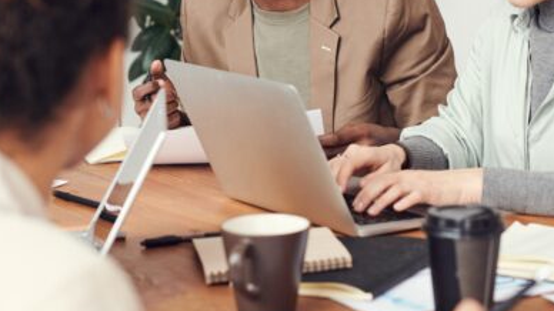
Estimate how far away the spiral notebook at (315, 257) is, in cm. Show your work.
Edge pixels: (199, 263), (346, 247)
Real span across the line of sight ≈ 18.3 cm
Span in pixels = sqrt((346 - 199)^2 + (263 - 247)^2) = 148 px
Focal length ≈ 1190 px
Distance from the camera = focal length * real span / span in pixels = 1190 * 18.3 / 148 = 147.1 cm
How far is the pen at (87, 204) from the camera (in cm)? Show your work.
Edge pixels: (55, 190), (116, 217)
Real span across the line of sight ≈ 10.8 cm
Span in pixels = sqrt((116 - 55)^2 + (217 - 190)^2) = 67 px
Distance from the camera = focal length * real span / span in pixels = 1190 * 10.8 / 67 = 191.8 cm
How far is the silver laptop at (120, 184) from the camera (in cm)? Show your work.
Edge pixels: (166, 95), (84, 238)
Real span across the line of sight ≈ 22.1 cm
Span in pixels = sqrt((166 - 84)^2 + (238 - 95)^2) = 165 px
Distance from the camera = focal length * real span / span in pixels = 1190 * 22.1 / 165 = 159.4 cm
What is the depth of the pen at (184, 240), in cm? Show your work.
Edge pixels: (140, 245), (220, 232)
Real span across the line of sight ≈ 11.3 cm
Span in pixels = sqrt((220 - 140)^2 + (245 - 232)^2) = 81 px
Distance from the camera = focal length * real span / span in pixels = 1190 * 11.3 / 81 = 166.0 cm
